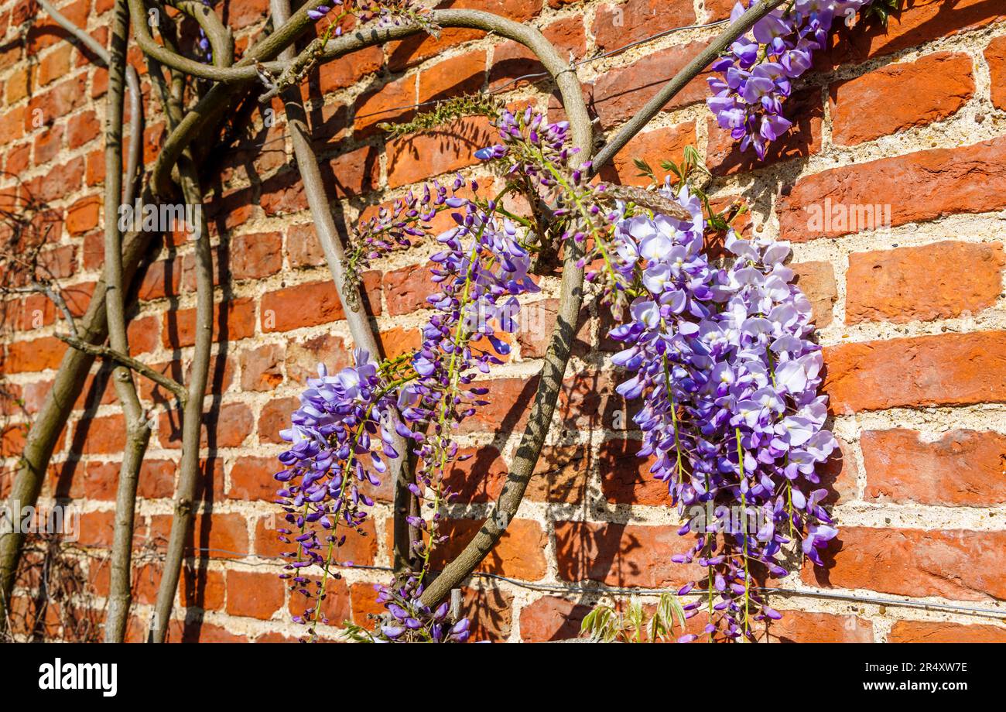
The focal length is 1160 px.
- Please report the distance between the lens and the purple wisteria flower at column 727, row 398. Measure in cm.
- approx. 98 cm
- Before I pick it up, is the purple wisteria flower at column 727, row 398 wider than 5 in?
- yes
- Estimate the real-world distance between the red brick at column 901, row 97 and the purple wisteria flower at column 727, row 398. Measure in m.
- approx. 0.29 m
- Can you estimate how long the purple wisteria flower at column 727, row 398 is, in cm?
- approx. 37 cm
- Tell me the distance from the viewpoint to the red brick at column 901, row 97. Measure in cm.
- approx. 98 cm
